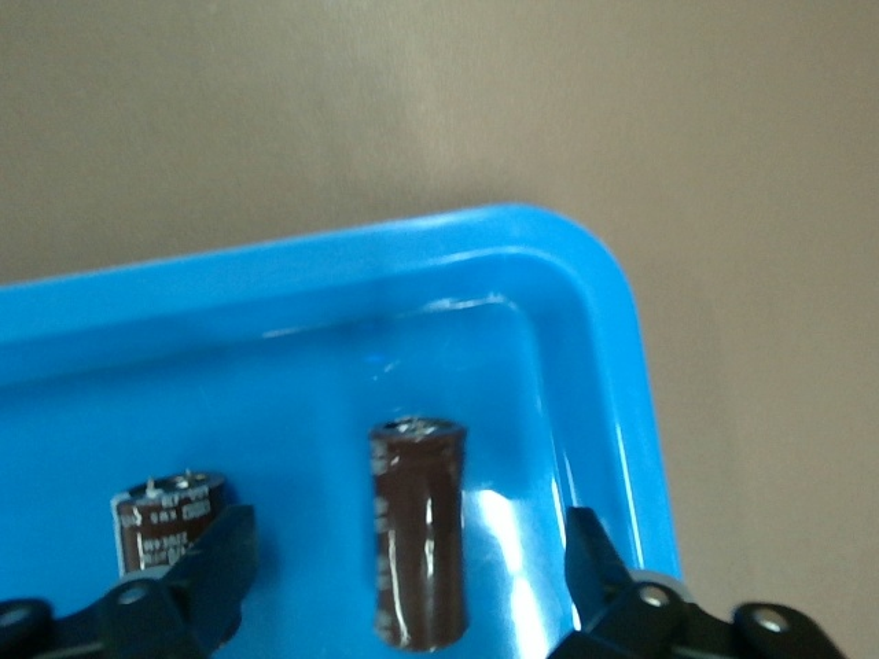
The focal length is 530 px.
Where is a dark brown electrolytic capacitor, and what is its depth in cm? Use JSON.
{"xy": [416, 452], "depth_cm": 14.2}
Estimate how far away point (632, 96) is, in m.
0.18
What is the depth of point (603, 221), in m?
0.18
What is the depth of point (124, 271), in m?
0.14
